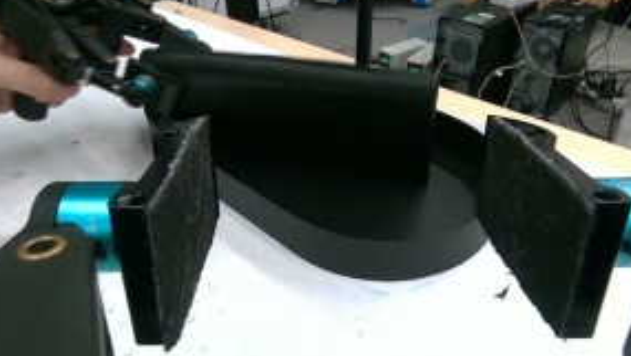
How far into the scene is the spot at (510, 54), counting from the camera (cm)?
The camera is 161.9 cm from the spot at (510, 54).
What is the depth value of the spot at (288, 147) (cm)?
Depth: 33.6 cm.
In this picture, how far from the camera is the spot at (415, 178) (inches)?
Around 13.0 in.
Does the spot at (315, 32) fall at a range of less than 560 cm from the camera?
Yes
